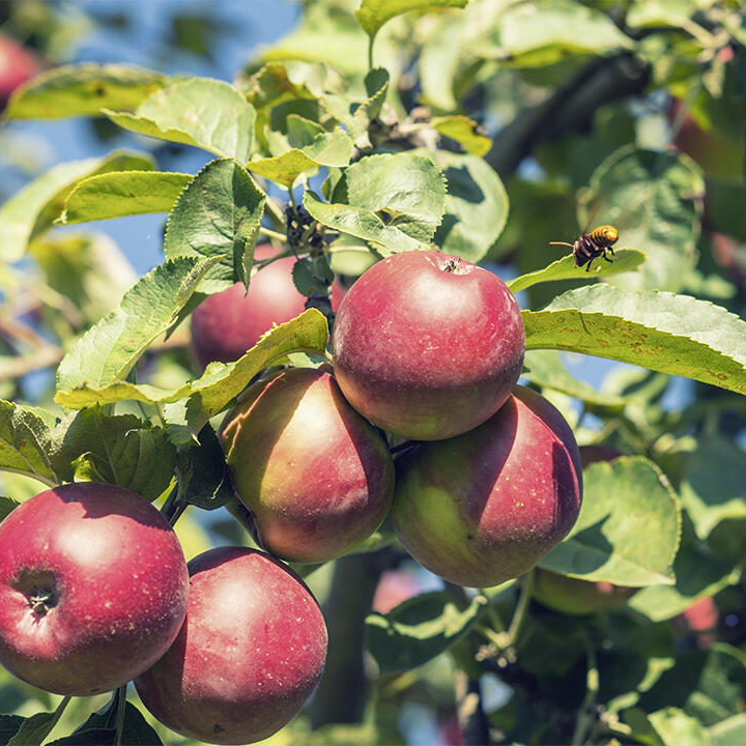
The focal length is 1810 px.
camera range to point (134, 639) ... 0.582 m.
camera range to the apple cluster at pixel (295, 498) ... 0.622 m.
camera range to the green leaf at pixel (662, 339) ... 0.621 m.
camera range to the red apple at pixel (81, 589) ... 0.579 m.
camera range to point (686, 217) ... 0.854 m.
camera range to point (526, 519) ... 0.627 m.
